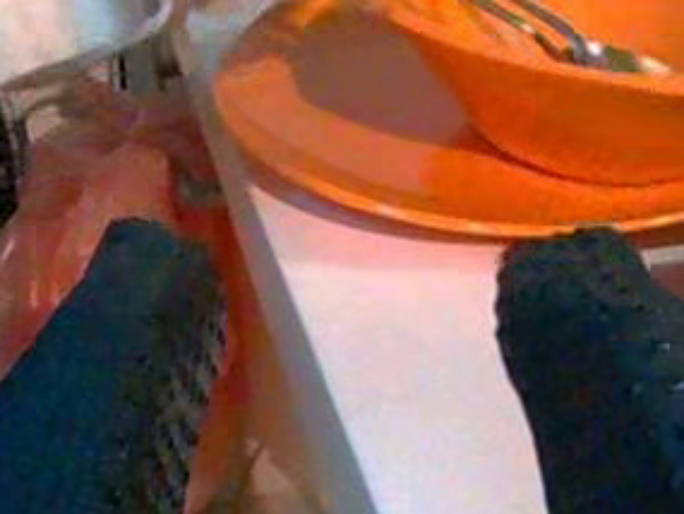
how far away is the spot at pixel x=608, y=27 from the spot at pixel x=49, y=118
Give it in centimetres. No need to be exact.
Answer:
35 cm
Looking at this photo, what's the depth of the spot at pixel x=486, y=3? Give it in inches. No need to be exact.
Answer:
14 in
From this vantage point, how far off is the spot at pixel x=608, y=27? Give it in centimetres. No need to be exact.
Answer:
39 cm
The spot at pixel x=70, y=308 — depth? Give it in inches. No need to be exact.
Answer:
3 in
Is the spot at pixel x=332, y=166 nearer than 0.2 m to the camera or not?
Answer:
no
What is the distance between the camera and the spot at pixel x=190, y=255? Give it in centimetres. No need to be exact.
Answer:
10 cm
